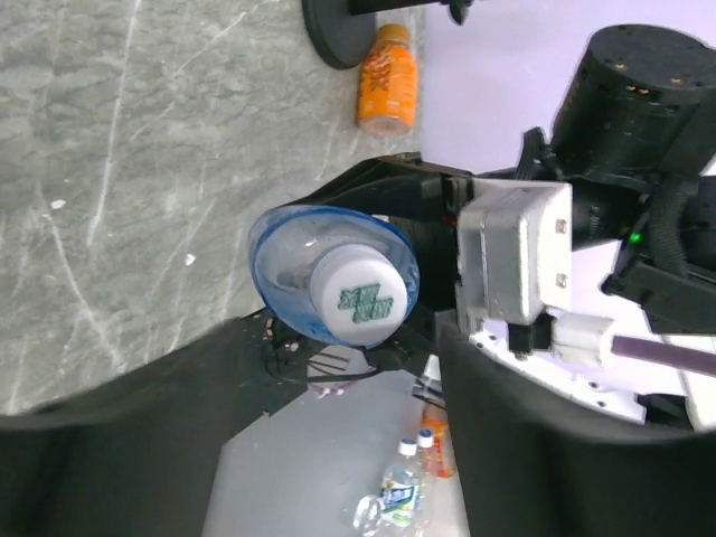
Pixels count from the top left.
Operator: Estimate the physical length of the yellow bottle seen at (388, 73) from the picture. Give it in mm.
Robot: 124
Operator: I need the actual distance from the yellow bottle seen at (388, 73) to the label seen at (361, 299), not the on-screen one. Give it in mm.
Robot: 416
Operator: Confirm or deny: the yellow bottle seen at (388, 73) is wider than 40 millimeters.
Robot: Yep
